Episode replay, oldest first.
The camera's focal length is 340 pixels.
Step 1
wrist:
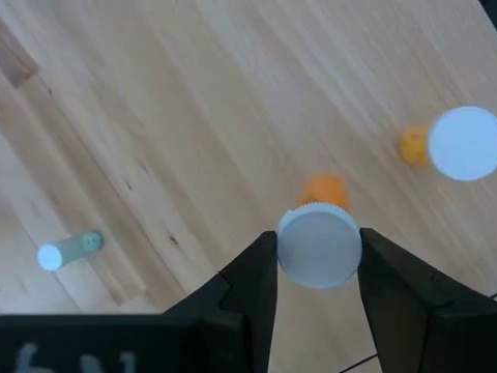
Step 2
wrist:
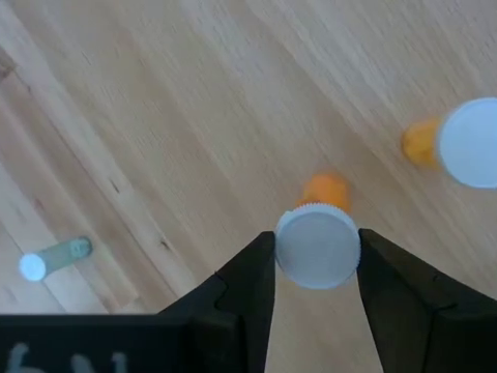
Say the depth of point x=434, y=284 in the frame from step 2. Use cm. 6.5
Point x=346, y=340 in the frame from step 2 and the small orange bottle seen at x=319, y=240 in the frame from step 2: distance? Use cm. 9.4
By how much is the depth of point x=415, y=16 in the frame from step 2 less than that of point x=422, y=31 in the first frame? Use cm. 2.1
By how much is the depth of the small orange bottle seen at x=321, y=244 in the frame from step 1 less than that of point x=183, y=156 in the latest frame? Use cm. 7.3
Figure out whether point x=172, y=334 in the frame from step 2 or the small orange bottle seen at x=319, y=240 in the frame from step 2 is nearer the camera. point x=172, y=334 in the frame from step 2
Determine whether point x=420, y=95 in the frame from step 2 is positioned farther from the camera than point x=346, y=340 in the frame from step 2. no
